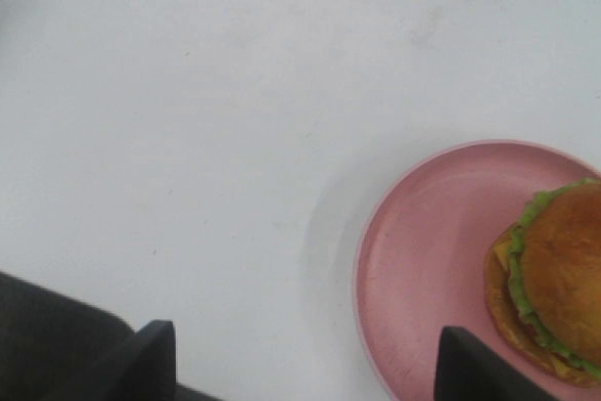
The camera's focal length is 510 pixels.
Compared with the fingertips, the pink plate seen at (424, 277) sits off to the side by 3 inches right.
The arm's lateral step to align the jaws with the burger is 5 inches right.
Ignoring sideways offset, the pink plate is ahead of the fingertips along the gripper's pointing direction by 8 inches.
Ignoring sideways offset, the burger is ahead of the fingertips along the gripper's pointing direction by 5 inches.
